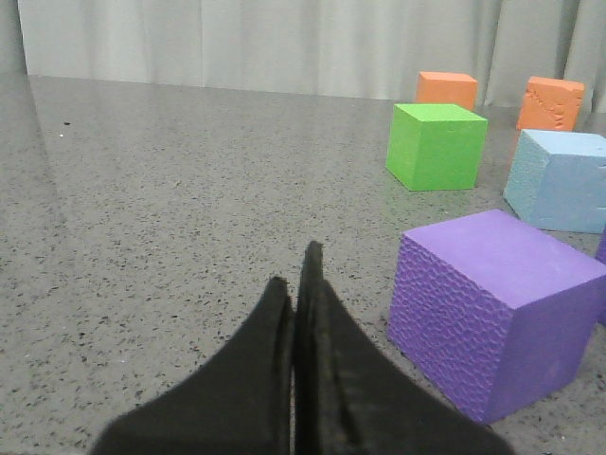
3D dist the purple cube at pixel (497, 303) to the point at (323, 195) - 22.9 centimeters
d(the point at (484, 174), the point at (493, 123)) - 21.0 centimeters
distance from the point at (371, 159) to the point at (530, 438) - 32.0 centimeters
the purple cube at pixel (497, 303) observed depth - 16.4 centimeters
closer to viewer the point at (484, 174) vs the point at (555, 211) - the point at (555, 211)
farther from viewpoint the point at (323, 195) vs the point at (530, 438) - the point at (323, 195)
the point at (55, 181) vs the point at (493, 123) closest - the point at (55, 181)
the point at (371, 159) depth from viewpoint - 46.9 centimeters
